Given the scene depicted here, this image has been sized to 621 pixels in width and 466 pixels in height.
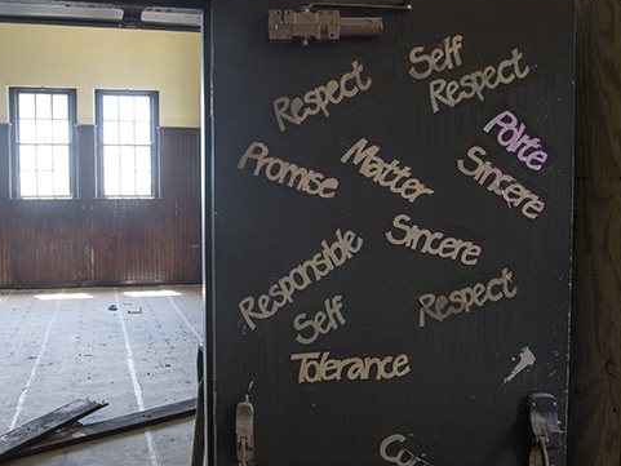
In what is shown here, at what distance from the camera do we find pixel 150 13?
6.21 ft

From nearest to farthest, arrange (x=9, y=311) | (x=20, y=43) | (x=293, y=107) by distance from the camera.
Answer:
(x=293, y=107)
(x=9, y=311)
(x=20, y=43)

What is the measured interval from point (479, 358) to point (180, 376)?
310 centimetres

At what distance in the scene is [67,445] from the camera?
3.13m

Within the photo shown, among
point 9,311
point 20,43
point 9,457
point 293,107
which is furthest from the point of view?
point 20,43

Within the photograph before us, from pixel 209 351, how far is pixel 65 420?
1974 millimetres

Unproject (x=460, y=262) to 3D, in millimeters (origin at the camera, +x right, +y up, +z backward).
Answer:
(409, -81, -1657)

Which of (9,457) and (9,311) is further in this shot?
(9,311)

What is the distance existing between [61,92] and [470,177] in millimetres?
7853

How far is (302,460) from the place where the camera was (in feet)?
5.47

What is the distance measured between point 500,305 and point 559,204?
316 millimetres

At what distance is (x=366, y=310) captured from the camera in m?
1.64

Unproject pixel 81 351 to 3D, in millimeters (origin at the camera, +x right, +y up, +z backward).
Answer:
(-1924, -1000, -4962)

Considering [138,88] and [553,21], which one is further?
[138,88]

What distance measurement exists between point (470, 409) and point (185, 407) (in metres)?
2.31

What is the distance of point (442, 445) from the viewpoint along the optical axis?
1.69m

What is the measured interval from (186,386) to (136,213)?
4.90 m

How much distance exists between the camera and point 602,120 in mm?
1610

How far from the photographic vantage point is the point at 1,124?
7943mm

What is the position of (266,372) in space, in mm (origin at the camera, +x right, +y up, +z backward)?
(-120, -381, -1632)

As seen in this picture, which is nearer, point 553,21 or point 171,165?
point 553,21

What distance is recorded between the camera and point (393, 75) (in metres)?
1.59

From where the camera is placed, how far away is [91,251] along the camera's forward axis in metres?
8.38
